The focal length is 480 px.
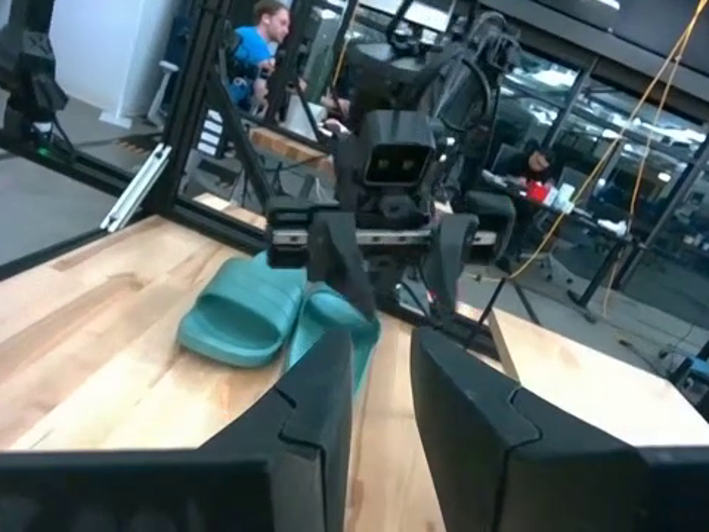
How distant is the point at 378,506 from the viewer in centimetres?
38.9

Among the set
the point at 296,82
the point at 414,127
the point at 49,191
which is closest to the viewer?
the point at 414,127

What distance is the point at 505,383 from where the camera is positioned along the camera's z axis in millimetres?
79

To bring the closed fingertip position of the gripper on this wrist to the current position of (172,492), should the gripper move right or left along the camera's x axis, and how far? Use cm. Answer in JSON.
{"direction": "left", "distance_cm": 2.2}

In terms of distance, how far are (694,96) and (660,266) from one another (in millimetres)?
1455

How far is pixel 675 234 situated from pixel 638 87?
131.0cm

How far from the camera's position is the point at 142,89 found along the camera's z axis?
3.894 m

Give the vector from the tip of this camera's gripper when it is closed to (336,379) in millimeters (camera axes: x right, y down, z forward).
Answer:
(-12, 1, -32)

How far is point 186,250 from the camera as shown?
661 mm

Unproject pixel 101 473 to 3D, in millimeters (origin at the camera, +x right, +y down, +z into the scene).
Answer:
(-18, 15, 34)

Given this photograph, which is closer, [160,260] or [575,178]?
[160,260]

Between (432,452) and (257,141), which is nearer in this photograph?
(432,452)

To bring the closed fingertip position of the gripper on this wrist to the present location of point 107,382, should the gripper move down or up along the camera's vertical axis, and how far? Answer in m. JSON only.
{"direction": "down", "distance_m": 0.077}

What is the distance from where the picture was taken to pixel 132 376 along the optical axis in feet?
1.339

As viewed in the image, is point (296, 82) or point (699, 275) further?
point (699, 275)

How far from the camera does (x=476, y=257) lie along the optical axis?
0.383m

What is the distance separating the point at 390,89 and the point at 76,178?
58.0 cm

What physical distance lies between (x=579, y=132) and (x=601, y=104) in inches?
11.19

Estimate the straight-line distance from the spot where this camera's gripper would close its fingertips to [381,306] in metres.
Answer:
0.613

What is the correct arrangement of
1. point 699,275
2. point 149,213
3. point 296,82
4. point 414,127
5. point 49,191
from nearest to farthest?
point 414,127
point 149,213
point 296,82
point 49,191
point 699,275

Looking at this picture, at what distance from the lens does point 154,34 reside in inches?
146.60

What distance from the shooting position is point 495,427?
2.60 inches

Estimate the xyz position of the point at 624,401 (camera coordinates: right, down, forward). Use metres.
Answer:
(0.217, 0.109, 0.390)

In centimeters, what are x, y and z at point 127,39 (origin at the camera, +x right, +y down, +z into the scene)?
(-174.1, -174.0, 362.2)

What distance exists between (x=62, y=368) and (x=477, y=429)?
40.8 centimetres

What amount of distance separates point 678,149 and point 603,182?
63.6 centimetres

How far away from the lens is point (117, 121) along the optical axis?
3.833 m
